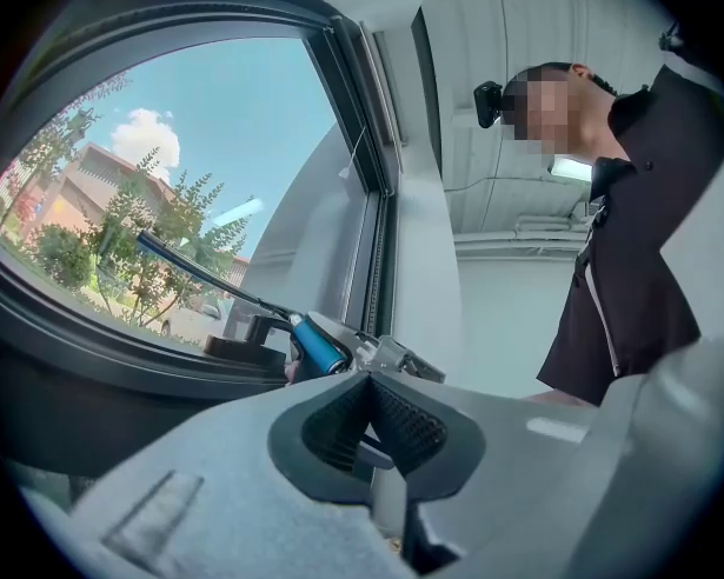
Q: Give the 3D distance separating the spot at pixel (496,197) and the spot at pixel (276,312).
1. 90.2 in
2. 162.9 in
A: 1
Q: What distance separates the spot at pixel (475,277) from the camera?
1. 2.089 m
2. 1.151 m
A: 1
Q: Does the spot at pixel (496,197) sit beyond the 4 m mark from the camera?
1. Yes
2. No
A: 2
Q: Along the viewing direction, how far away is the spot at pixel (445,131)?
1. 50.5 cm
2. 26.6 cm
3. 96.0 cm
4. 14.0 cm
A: 3
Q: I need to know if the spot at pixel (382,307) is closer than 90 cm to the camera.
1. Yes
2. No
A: 1
